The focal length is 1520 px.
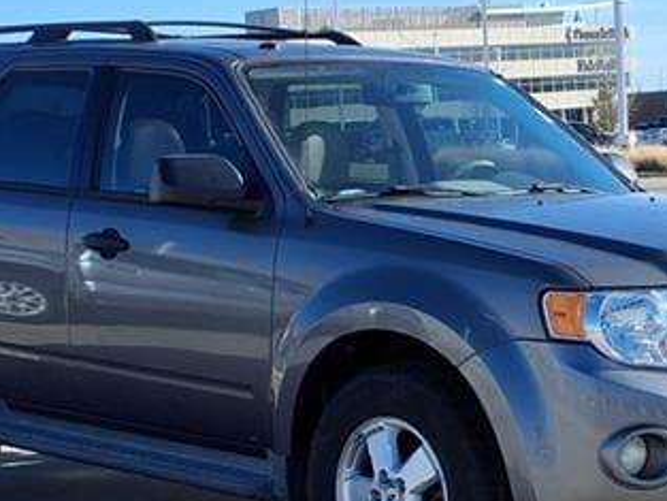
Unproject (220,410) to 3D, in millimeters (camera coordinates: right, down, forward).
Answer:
(-411, 581, 5536)

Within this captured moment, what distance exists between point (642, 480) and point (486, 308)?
698mm

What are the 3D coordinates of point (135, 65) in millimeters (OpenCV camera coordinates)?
(-791, -739, 6144)

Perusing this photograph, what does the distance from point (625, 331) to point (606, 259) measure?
0.24m

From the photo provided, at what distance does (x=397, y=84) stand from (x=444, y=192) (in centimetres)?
71

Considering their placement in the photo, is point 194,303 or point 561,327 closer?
point 561,327

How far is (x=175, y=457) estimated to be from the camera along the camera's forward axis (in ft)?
18.7

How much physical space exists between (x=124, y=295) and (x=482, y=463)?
1.76 meters

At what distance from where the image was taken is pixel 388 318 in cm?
488

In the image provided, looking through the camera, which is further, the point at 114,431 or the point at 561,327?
the point at 114,431

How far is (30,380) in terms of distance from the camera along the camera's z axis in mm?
6365

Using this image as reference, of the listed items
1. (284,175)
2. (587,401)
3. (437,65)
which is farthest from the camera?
(437,65)

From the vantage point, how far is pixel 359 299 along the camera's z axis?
4.98 meters

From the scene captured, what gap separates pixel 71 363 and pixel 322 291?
1.46 m

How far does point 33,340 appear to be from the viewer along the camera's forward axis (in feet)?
20.7

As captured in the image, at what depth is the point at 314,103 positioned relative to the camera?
19.0 feet

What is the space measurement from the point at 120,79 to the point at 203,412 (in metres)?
1.46

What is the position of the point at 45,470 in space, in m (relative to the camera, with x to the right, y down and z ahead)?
(-1.49, 1.13, 7.87)

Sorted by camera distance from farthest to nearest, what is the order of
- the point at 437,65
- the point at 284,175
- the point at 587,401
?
the point at 437,65 > the point at 284,175 > the point at 587,401

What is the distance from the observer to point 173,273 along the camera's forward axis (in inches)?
223

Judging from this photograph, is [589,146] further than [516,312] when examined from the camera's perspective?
Yes

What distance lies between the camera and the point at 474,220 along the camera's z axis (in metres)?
5.04

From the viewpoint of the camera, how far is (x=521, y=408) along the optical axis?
179 inches
